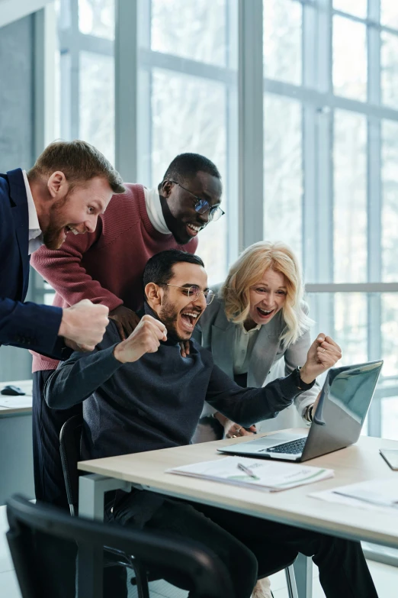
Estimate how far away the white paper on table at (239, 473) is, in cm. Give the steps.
Edge pixels: (167, 472), (333, 474)
True size ~ 38.3 cm
Size in pixels = sqrt((333 - 167)**2 + (474 - 472)**2) = 166 px
Focal length ~ 690 px
Distance = focal length * true size / size in pixels = 690 * 38.3 / 166 = 159.2 cm
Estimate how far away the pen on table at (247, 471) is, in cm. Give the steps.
Edge pixels: (237, 464), (258, 478)
True size ~ 5.9 cm
Size in pixels = sqrt((258 - 237)**2 + (478 - 464)**2) = 25 px
Distance = focal length * true size / size in pixels = 690 * 5.9 / 25 = 162.8 cm
